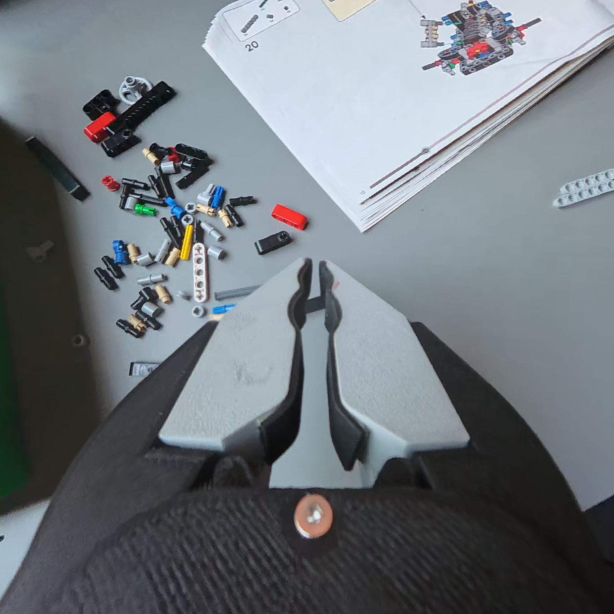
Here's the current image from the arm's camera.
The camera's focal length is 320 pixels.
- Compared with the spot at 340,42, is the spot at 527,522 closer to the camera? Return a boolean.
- true
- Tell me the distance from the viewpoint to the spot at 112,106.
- about 22.3 cm
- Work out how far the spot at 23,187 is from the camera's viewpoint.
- about 22.0 cm
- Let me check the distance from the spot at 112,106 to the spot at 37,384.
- about 19.0 cm
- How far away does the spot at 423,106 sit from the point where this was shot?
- about 22.4 cm
